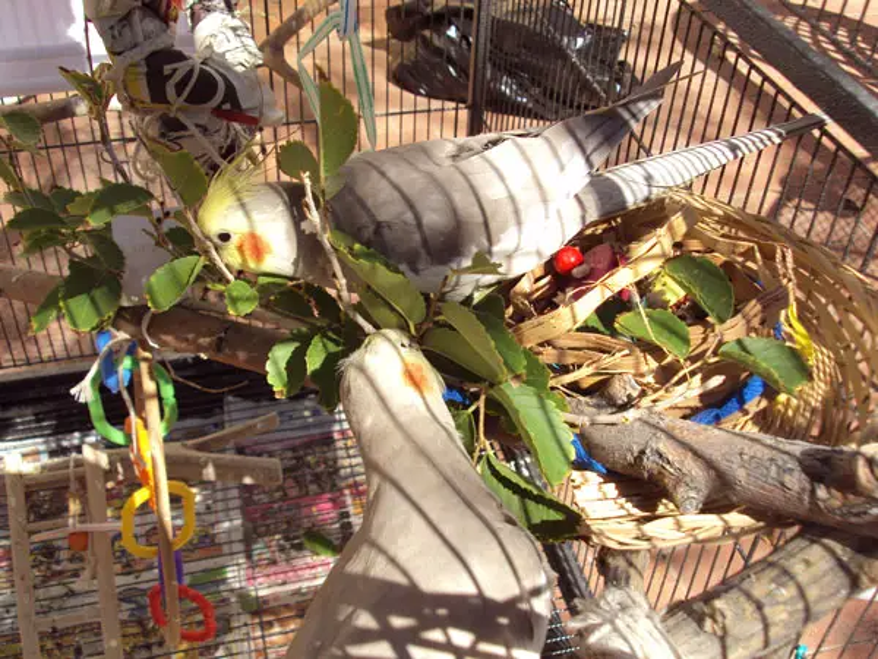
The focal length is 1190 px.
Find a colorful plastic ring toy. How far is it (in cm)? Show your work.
Location: (114, 431)
Edge pixels: (91, 419), (173, 393)
Size in the image = √((173 − 91)² + (419 − 393)²) = 86 px
True size ≈ 6.0 cm
Depth = focal length × true size ÷ size in the image = 1190 × 6.0 ÷ 86 = 83.0 cm
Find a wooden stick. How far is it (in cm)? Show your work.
Location: (161, 498)
Edge pixels: (141, 349), (176, 648)
Size in the image = √((176 − 141)² + (648 − 349)²) = 301 px
True size ≈ 19.6 cm
Depth = focal length × true size ÷ size in the image = 1190 × 19.6 ÷ 301 = 77.5 cm
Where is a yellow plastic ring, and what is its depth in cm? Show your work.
Location: (141, 501)
Edge pixels: (122, 539), (193, 498)
Size in the image = √((193 − 122)² + (539 − 498)²) = 82 px
True size ≈ 5.6 cm
Depth = focal length × true size ÷ size in the image = 1190 × 5.6 ÷ 82 = 81.3 cm
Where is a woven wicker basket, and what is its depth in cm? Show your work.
Location: (697, 375)
Edge pixels: (568, 396), (861, 276)
Size in the image = √((861 − 568)² + (396 − 276)²) = 317 px
True size ≈ 19.3 cm
Depth = focal length × true size ÷ size in the image = 1190 × 19.3 ÷ 317 = 72.5 cm
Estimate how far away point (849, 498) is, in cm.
58.9
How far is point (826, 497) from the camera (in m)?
0.596
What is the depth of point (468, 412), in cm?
63.3
